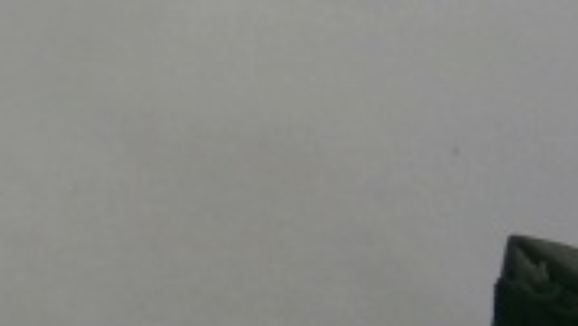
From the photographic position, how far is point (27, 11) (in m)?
0.222

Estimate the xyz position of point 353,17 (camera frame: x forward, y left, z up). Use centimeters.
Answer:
(23.7, -1.9, 4.5)

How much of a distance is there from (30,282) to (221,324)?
48 mm

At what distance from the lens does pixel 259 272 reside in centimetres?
17.6

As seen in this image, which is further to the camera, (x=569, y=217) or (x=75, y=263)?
(x=569, y=217)

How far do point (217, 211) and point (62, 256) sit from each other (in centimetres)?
4.2

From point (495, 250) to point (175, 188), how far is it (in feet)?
0.272

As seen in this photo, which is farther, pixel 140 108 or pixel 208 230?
pixel 140 108

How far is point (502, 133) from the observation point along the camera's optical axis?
21.4 centimetres

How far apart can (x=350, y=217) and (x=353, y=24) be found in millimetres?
74

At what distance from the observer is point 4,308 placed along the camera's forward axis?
0.521 ft

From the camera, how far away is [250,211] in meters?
0.187

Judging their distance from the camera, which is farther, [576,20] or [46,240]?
[576,20]

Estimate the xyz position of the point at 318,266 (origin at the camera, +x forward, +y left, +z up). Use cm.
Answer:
(17.9, -0.7, -2.6)

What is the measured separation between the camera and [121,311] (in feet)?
0.536

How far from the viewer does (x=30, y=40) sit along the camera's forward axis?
8.44 inches

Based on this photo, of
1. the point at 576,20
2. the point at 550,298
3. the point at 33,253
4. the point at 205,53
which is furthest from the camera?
the point at 576,20

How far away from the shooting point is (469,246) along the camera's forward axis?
0.189 meters

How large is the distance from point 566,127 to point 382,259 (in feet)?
0.237

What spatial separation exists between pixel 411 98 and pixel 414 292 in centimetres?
6.4

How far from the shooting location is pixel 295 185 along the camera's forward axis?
0.194 meters

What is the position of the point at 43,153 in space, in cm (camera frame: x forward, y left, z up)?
(18.9, 6.8, 0.3)

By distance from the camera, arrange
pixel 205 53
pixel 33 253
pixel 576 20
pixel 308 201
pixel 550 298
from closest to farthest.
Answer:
pixel 550 298 → pixel 33 253 → pixel 308 201 → pixel 205 53 → pixel 576 20
